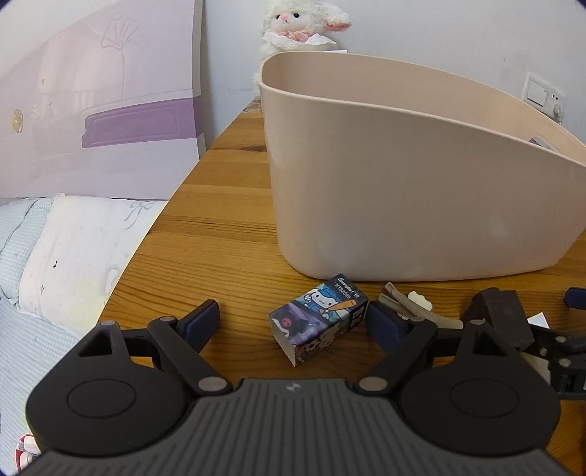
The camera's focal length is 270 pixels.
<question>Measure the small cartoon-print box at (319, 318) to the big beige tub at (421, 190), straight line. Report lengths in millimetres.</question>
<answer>77mm</answer>
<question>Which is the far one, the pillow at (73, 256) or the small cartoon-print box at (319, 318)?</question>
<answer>the pillow</answer>
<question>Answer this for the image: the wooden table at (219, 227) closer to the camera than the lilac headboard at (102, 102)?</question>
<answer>yes</answer>
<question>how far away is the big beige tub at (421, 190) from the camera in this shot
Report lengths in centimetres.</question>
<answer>10.8cm</answer>
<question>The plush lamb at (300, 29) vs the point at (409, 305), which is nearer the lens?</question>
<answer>the point at (409, 305)</answer>
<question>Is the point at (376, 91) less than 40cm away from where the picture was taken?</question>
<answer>yes</answer>
